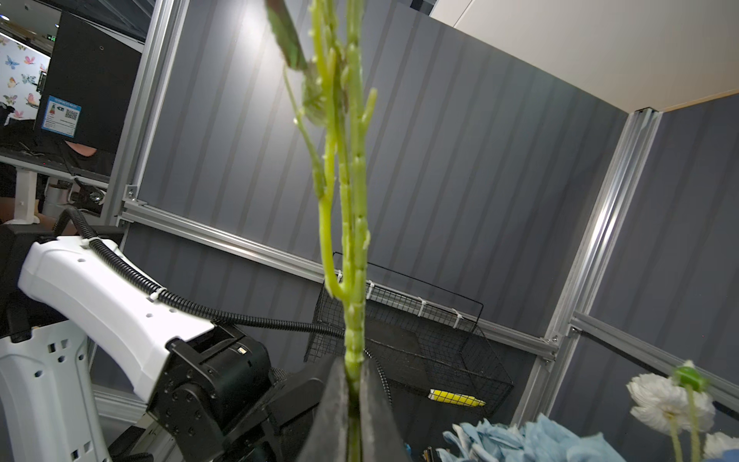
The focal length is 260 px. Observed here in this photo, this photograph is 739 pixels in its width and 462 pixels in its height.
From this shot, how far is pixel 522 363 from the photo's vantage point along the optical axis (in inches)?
25.71

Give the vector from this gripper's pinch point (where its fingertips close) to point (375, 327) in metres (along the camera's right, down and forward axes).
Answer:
(0.044, 0.160, 0.472)

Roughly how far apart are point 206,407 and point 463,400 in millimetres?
456

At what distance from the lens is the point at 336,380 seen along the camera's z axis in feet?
0.262

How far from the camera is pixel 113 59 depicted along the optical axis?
559 millimetres

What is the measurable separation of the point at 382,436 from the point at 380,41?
63.2 cm

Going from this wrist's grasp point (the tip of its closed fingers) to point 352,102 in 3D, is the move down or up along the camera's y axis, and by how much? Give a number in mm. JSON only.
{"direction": "up", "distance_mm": 83}

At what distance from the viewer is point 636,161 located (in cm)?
59.4

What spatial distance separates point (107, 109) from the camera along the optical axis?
58.0 cm

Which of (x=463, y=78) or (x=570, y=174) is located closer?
(x=463, y=78)

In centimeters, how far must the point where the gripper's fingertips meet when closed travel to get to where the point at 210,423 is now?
17.3

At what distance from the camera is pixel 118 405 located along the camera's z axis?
534 millimetres

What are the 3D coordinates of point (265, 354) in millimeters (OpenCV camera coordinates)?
(-92, 123, 263)

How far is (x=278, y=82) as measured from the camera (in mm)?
536

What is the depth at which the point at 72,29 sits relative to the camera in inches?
19.87

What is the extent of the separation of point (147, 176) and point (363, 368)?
0.640m

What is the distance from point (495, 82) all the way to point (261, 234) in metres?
0.603

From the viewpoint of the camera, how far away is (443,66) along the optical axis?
0.559m

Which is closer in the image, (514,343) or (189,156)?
(189,156)

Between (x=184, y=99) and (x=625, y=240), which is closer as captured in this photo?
(x=184, y=99)

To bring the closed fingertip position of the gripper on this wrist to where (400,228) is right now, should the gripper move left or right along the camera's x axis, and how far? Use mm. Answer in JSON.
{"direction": "right", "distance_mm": 101}

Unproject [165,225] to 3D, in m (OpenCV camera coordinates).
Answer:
(-0.391, 0.001, 0.532)

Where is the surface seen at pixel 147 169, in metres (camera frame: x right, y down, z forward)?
(-0.429, -0.107, 0.534)

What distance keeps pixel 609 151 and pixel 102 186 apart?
1.196m

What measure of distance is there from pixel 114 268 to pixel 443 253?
564mm
